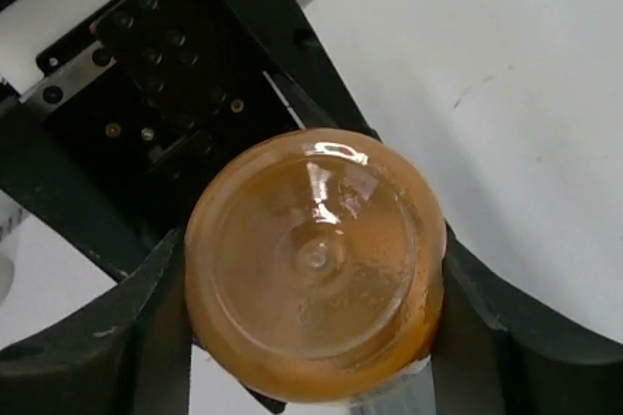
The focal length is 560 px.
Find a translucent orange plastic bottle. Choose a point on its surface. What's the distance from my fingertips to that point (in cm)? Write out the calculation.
Where the fingertips would meet: pixel (315, 244), depth ≈ 14.9 cm
Translucent orange plastic bottle: pixel (317, 231), depth ≈ 13.0 cm
Ahead = object depth - fingertip depth = 13.0 - 14.9 = -1.9 cm
Right of the fingertips ≈ 0.1 cm
Down from the fingertips ≈ -0.6 cm
Distance = sqrt(ahead^2 + right^2 + down^2) = sqrt((-1.9)^2 + 0.1^2 + (-0.6)^2) = 2.0 cm
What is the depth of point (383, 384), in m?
0.12
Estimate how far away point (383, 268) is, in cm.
12.2
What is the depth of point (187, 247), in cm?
12.8
